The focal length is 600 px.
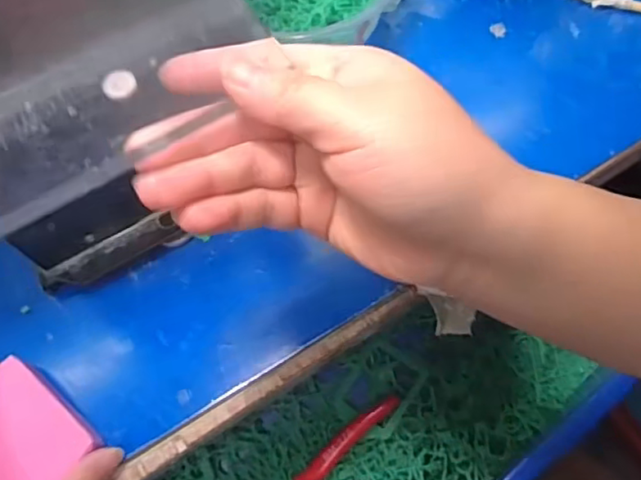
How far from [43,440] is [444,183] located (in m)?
0.256

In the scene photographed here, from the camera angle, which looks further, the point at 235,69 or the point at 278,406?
the point at 278,406

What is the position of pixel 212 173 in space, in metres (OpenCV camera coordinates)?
(-0.037, -0.022, 0.205)

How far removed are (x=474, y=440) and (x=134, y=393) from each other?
0.236m

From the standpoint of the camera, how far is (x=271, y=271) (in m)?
0.348

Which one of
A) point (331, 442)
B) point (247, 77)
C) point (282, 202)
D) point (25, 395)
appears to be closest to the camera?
point (247, 77)

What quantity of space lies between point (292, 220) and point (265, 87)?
54mm

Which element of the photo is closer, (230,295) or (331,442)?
(230,295)

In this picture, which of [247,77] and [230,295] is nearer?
[247,77]

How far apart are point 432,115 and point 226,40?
0.087 meters

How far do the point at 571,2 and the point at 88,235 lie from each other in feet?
1.174

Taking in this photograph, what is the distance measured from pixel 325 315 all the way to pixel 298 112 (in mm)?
167

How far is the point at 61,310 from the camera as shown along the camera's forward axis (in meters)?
0.352

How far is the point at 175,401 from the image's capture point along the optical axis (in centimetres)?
32.5

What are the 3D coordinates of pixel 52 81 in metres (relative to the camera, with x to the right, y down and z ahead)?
(-0.098, -0.058, 0.222)

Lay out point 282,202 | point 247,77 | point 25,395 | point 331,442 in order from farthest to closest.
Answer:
point 331,442
point 25,395
point 282,202
point 247,77

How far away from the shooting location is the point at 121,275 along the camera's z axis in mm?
358

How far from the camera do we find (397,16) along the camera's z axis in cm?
42.7

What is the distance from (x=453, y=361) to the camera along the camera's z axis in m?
0.442

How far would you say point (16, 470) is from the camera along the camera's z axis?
30.1cm

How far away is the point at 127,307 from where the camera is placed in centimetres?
35.1

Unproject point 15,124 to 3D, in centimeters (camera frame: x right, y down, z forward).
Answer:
(-10.7, -4.0, 21.4)

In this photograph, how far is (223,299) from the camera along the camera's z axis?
1.135 feet
